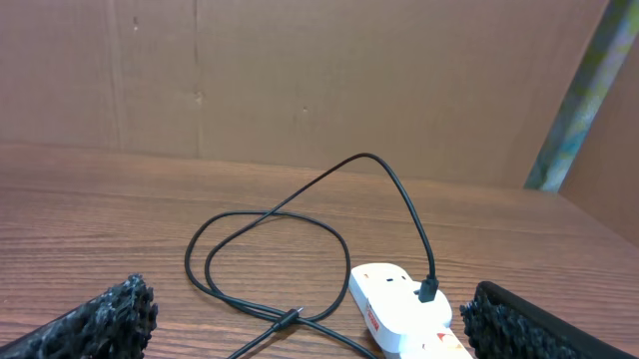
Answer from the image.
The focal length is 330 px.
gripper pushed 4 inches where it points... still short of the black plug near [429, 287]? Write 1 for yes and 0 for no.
1

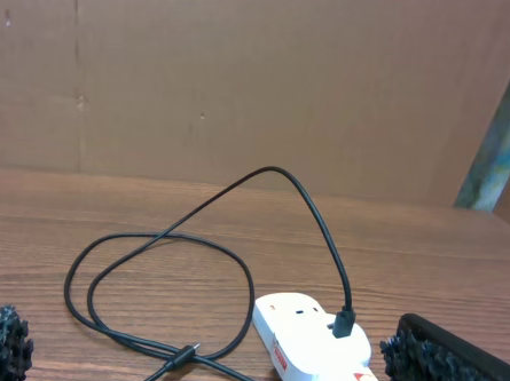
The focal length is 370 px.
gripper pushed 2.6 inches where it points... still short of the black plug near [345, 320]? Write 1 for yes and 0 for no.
1

